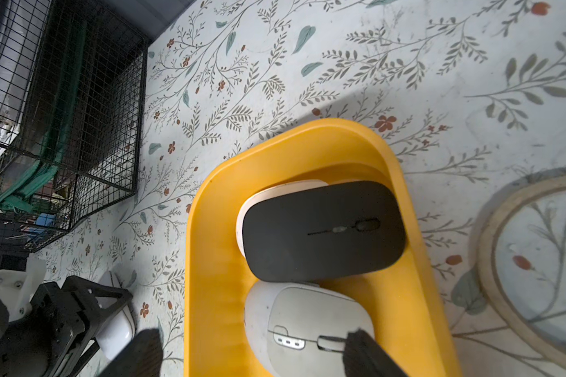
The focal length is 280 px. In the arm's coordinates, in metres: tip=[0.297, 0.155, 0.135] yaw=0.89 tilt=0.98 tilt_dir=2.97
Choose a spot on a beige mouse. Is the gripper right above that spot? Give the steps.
Beige mouse: at (308, 338)
Going straight down, the gripper lands at: (365, 319)
Offset right in the image ≈ -0.025 m
Offset up in the image ≈ -0.009 m
Image right, in the arm's axes = (cos(yaw), sin(yaw)) = (cos(0.89), sin(0.89)) = (0.629, 0.777)
Image up, in the arm's axes = (-sin(yaw), cos(yaw)) = (-0.777, 0.629)
Move = offset right × image right + offset up × image up = -0.025 × (0.629, 0.777) + (-0.009) × (-0.777, 0.629) = (-0.009, -0.025) m
Target = tip + move = (0.297, 0.155) + (-0.009, -0.025) = (0.288, 0.130) m
Distance to move = √((-0.009)² + (-0.025)²) = 0.027 m
Lined up (within 0.02 m)? 0.027 ≥ 0.02, so no
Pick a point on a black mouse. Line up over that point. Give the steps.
Black mouse: at (320, 232)
Going straight down, the gripper lands at: (365, 319)
Offset right in the image ≈ -0.010 m
Offset up in the image ≈ 0.051 m
Image right, in the arm's axes = (cos(yaw), sin(yaw)) = (cos(0.89), sin(0.89)) = (0.629, 0.777)
Image up, in the arm's axes = (-sin(yaw), cos(yaw)) = (-0.777, 0.629)
Move = offset right × image right + offset up × image up = -0.010 × (0.629, 0.777) + 0.051 × (-0.777, 0.629) = (-0.046, 0.024) m
Target = tip + move = (0.297, 0.155) + (-0.046, 0.024) = (0.251, 0.179) m
Distance to move = √((-0.046)² + 0.024²) = 0.052 m
Lined up before the move (within 0.02 m)? 0.052 ≥ 0.02, so no
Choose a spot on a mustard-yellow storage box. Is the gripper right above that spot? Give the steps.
Mustard-yellow storage box: at (214, 287)
Going straight down, the gripper lands at: (365, 319)
Offset right in the image ≈ -0.108 m
Offset up in the image ≈ 0.021 m
Image right, in the arm's axes = (cos(yaw), sin(yaw)) = (cos(0.89), sin(0.89)) = (0.629, 0.777)
Image up, in the arm's axes = (-sin(yaw), cos(yaw)) = (-0.777, 0.629)
Move = offset right × image right + offset up × image up = -0.108 × (0.629, 0.777) + 0.021 × (-0.777, 0.629) = (-0.084, -0.071) m
Target = tip + move = (0.297, 0.155) + (-0.084, -0.071) = (0.213, 0.084) m
Distance to move = √((-0.084)² + (-0.071)²) = 0.110 m
Lined up (within 0.02 m)? 0.110 ≥ 0.02, so no
